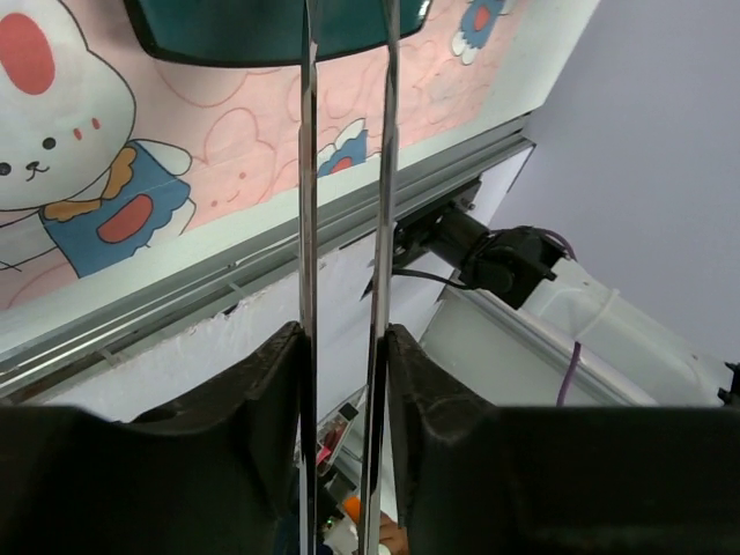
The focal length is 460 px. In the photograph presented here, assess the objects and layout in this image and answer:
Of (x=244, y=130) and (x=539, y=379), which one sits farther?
(x=539, y=379)

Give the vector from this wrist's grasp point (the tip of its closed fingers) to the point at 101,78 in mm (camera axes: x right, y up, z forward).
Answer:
(-86, 88, 8)

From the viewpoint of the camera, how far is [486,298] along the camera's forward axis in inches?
34.63

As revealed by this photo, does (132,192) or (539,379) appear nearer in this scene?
(132,192)

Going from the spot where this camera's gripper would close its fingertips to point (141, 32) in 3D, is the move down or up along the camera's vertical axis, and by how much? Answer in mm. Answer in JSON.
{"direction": "up", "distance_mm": 91}

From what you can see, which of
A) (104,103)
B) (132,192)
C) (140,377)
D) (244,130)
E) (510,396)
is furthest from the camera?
(510,396)

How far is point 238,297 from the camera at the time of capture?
31.7 cm

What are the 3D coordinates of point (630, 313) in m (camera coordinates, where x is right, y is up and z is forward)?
(0.278, -0.033, 0.464)

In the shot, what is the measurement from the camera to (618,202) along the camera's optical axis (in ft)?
2.26

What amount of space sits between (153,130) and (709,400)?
506 millimetres

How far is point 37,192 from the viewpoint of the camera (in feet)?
0.54

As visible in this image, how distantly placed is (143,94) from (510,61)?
390 mm

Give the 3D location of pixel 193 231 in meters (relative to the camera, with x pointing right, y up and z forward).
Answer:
(-0.091, 0.027, 0.245)

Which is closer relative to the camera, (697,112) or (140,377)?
(140,377)

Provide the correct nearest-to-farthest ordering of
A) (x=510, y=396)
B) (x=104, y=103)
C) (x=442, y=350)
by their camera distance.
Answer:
(x=104, y=103)
(x=510, y=396)
(x=442, y=350)

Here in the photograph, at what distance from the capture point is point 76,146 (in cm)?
16.5

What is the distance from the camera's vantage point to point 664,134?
24.32 inches

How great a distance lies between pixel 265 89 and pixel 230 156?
0.04 meters

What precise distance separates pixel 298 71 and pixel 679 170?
619 millimetres

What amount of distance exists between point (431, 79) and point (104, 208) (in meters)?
0.26

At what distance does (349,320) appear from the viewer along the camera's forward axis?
1.845 ft

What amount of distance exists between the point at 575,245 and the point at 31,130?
0.77m

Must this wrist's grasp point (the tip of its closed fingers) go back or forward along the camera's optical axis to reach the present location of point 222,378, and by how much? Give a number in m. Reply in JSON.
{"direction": "back", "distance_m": 0.053}

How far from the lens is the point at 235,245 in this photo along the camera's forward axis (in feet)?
0.93

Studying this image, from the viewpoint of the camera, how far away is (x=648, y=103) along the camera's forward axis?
613 millimetres

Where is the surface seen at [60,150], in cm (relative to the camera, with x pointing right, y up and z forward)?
(-10.8, 4.7, 16.2)

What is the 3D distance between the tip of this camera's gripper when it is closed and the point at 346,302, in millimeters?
358
